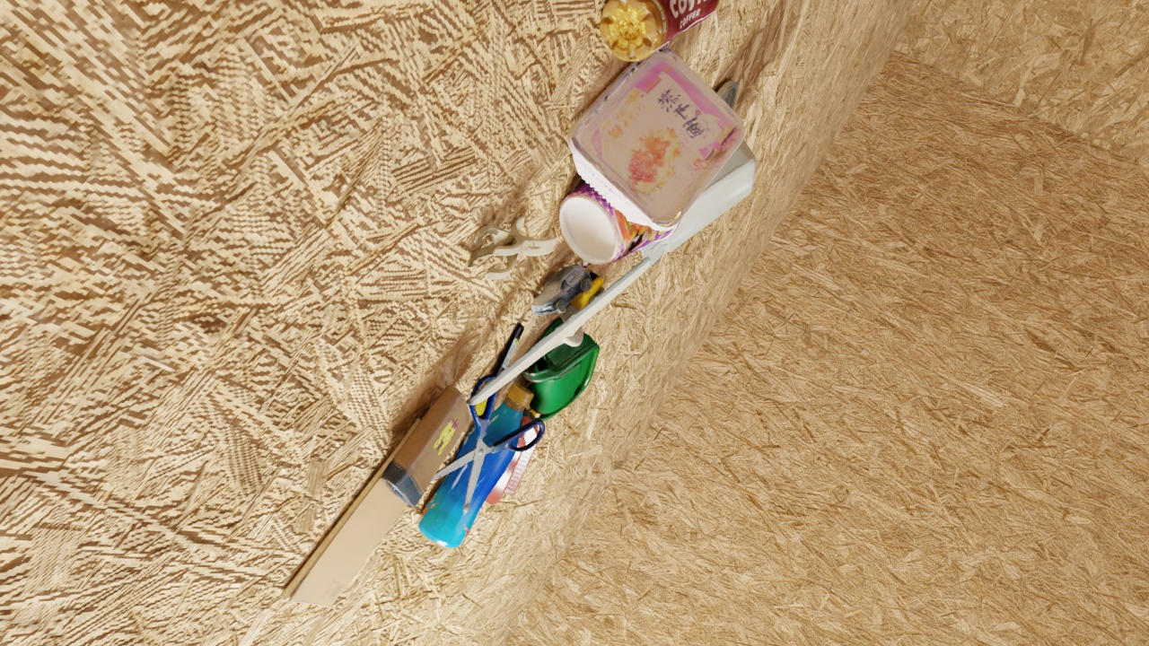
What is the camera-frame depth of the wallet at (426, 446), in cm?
83.9
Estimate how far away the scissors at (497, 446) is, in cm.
97.3
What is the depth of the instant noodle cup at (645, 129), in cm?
82.7
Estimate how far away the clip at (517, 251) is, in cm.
75.1
